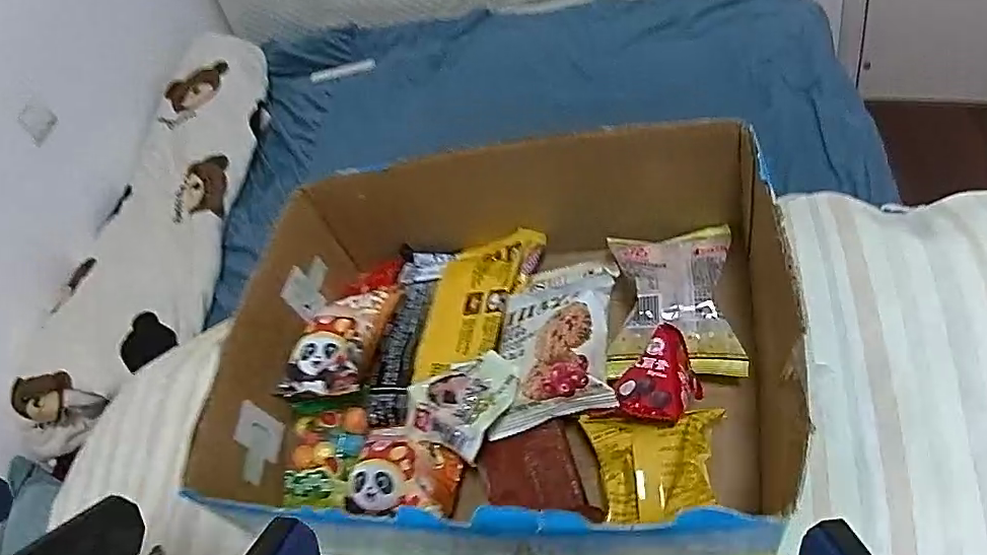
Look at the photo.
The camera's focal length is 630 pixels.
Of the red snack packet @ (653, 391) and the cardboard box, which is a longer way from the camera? the cardboard box
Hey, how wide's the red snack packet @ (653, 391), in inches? about 1.5 inches
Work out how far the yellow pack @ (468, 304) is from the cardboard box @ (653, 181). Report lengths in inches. about 6.0 inches
